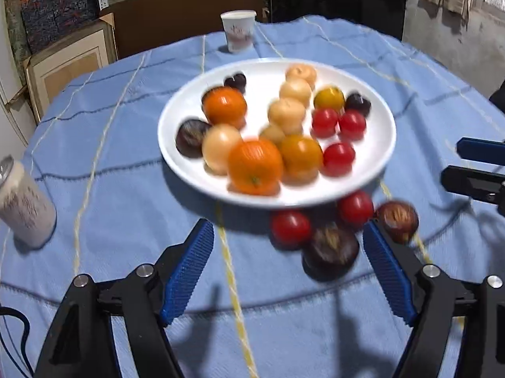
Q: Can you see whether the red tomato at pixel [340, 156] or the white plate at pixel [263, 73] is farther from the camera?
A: The white plate is further away.
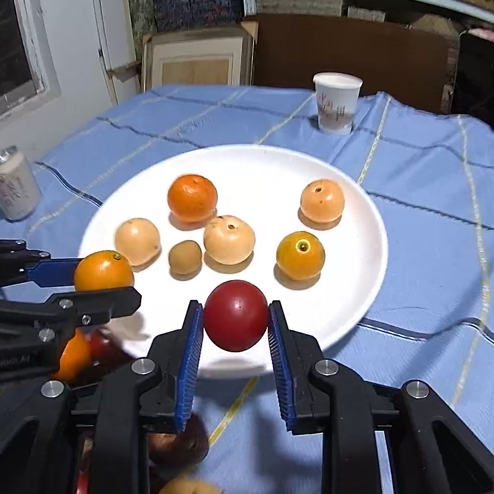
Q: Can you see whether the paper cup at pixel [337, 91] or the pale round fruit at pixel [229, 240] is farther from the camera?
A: The paper cup is further away.
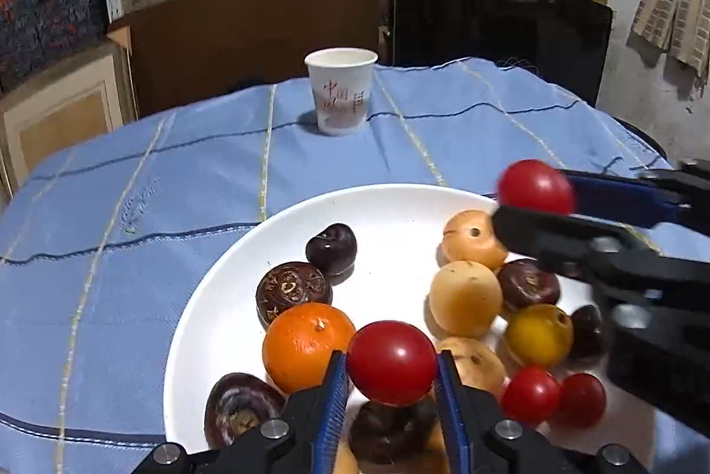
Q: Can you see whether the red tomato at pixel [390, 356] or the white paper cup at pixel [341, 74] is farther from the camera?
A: The white paper cup is further away.
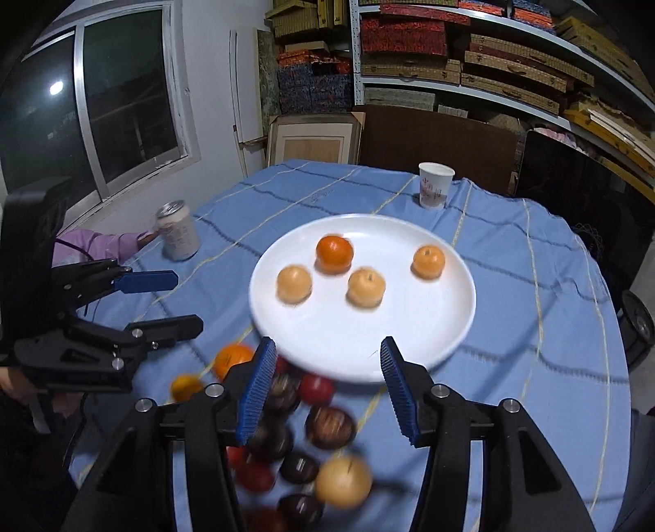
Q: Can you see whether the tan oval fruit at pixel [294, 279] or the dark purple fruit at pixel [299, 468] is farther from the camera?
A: The tan oval fruit is further away.
